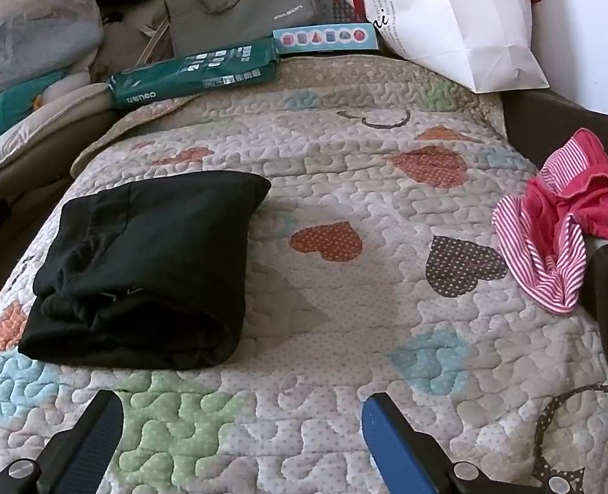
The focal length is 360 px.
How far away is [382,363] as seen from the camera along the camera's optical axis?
218 mm

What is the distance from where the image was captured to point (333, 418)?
0.611 ft

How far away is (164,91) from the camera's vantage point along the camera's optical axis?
58.7 centimetres

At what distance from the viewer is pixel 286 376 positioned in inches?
8.33

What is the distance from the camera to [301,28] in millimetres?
638

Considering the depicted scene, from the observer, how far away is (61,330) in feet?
0.675

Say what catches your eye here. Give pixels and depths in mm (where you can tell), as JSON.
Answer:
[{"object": "green box", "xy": [194, 72], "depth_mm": 577}, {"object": "pink striped garment", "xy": [570, 222]}]

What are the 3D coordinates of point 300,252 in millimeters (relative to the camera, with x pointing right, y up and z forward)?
(-3, -5, 309)

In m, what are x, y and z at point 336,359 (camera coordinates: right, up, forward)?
(0.022, -0.071, 0.221)

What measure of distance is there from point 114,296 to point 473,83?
1.871ft

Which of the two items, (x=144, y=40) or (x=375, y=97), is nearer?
(x=375, y=97)

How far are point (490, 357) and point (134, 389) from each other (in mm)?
238

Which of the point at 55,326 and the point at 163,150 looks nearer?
the point at 55,326

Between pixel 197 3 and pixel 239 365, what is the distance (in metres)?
0.906

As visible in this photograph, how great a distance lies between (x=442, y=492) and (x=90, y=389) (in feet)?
0.734

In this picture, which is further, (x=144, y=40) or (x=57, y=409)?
(x=144, y=40)

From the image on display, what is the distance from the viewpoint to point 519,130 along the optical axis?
0.497m

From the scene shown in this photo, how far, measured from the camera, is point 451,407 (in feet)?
0.618
